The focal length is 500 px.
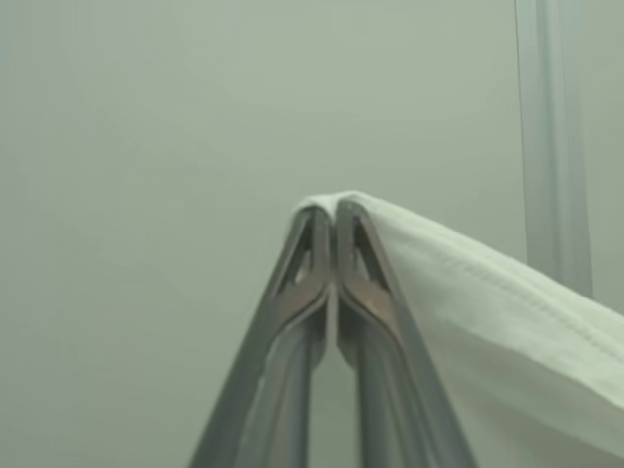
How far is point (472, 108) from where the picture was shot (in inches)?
17.44

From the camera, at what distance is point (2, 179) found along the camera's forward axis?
349 millimetres

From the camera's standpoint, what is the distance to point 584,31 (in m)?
0.47

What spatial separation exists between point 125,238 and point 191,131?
0.09 metres

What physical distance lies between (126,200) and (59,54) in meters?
0.12

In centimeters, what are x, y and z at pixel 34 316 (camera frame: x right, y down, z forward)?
(-19.7, 5.9, 35.4)

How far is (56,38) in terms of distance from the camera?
1.174 ft

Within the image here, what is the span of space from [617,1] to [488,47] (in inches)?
6.58

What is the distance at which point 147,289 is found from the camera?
37.0 centimetres

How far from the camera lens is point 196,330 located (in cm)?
37.9

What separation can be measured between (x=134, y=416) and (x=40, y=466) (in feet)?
0.23

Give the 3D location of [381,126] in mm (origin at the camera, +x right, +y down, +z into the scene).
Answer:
(60, -93, 418)

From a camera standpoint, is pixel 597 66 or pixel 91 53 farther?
pixel 597 66

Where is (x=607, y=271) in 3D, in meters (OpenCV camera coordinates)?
(0.281, 0.035, 0.467)

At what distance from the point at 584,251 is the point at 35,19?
1.679 feet

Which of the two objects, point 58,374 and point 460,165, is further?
point 460,165

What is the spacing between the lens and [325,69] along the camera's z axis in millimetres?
396

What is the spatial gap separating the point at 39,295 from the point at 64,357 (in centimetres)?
4.8

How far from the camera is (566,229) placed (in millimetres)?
463

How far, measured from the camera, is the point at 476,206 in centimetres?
44.0

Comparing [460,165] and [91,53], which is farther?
[460,165]
